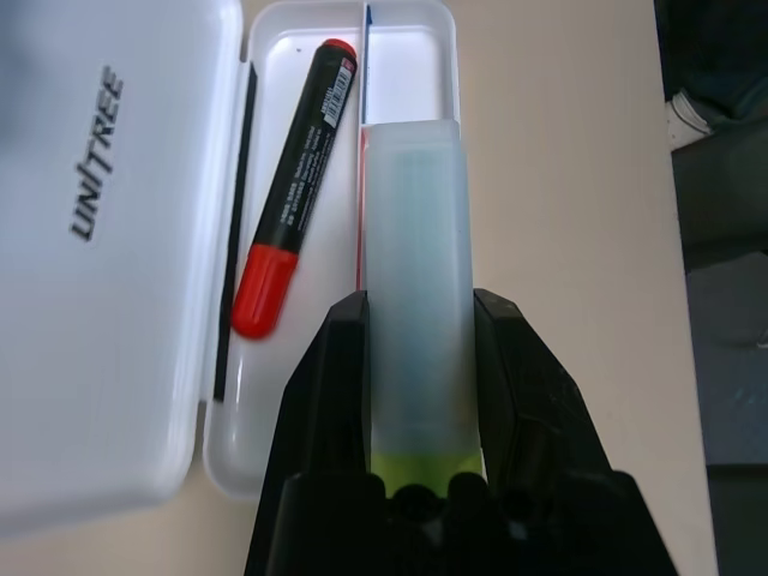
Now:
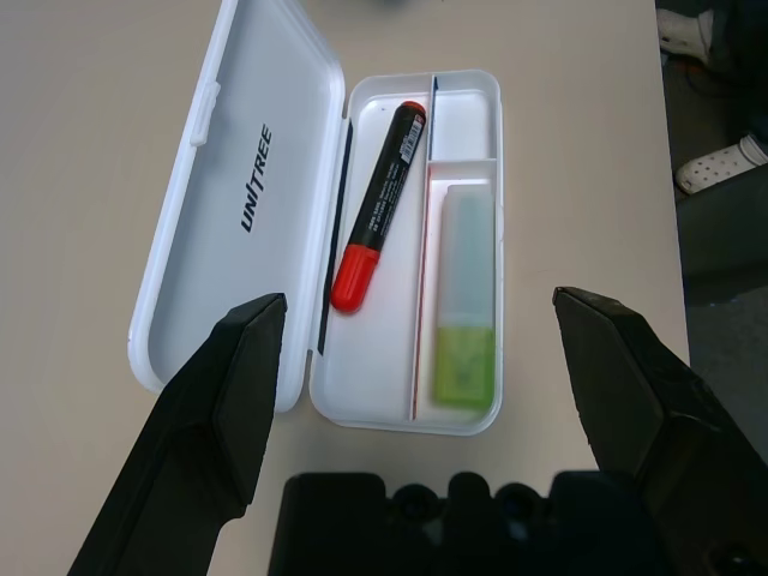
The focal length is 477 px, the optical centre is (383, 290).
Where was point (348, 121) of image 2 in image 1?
[249, 66]
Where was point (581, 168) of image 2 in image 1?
[559, 135]
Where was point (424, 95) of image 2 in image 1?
[353, 31]
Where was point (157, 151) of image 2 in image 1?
out of view
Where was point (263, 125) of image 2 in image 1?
[105, 68]
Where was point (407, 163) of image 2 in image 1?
[332, 128]
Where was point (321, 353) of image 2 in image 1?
[219, 401]
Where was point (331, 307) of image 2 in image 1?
[233, 333]
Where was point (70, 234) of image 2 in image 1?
out of view
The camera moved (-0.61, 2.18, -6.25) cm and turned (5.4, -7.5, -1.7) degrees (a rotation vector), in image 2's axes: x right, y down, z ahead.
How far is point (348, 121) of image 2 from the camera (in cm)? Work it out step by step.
In image 1: (249, 66)
Lens distortion: small
Corrected for the turn = (249, 66) rotated by (-5.4, 7.5, 1.7) degrees = (324, 121)
Parallax in x = 324 - 348 = -24 px
Pixels from centre = 324 - 383 = -59 px
Depth = (focal length · move right - pixels from centre · move ahead) / parallax = (477 · (-0.61) - (-59) · (-6.25)) / (-24) = (-290.97 - 368.75) / (-24) = -659.72 / (-24) = 27.5 cm
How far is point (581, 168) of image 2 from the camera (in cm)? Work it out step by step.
In image 1: (559, 135)
Lens distortion: small
Corrected for the turn = (559, 135) rotated by (-5.4, 7.5, 1.7) degrees = (632, 182)
Parallax in x = 632 - 581 = 51 px
Pixels from centre = 632 - 383 = 249 px
Depth = (focal length · move right - pixels from centre · move ahead) / parallax = (477 · (-0.61) - 249 · (-6.25)) / 51 = (-290.97 - (-1556.25)) / 51 = 1265.28 / 51 = 24.8 cm
